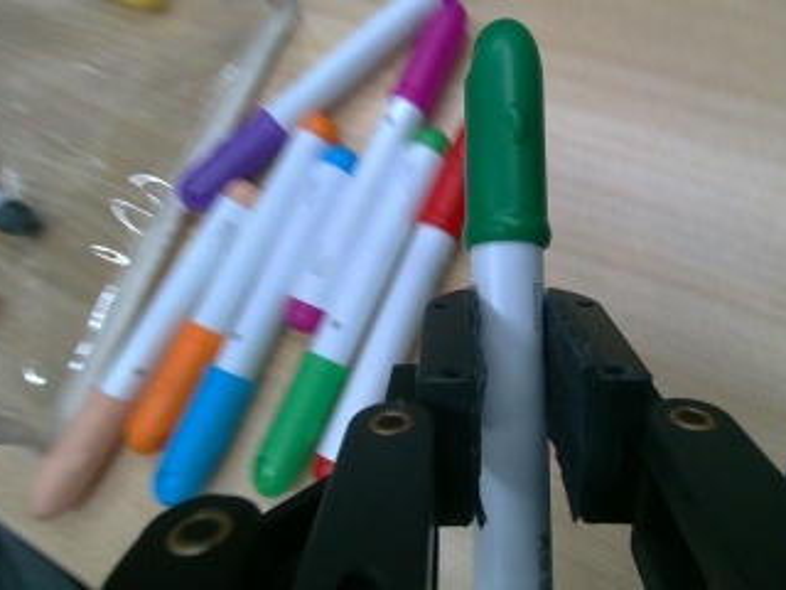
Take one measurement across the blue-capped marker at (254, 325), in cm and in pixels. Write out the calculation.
True size: about 1.5 cm
Edge pixels: (237, 317), (277, 337)
Size in pixels = sqrt((277 - 237)^2 + (337 - 317)^2) = 45 px
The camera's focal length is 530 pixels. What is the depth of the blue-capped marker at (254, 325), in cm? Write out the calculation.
Distance from the camera = focal length * true size / size in pixels = 530 * 1.5 / 45 = 17.7 cm
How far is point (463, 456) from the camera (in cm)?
7.6
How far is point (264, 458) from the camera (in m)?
0.17
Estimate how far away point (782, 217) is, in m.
0.17
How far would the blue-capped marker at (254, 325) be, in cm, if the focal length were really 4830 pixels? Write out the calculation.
Distance from the camera = focal length * true size / size in pixels = 4830 * 1.5 / 45 = 161.0 cm
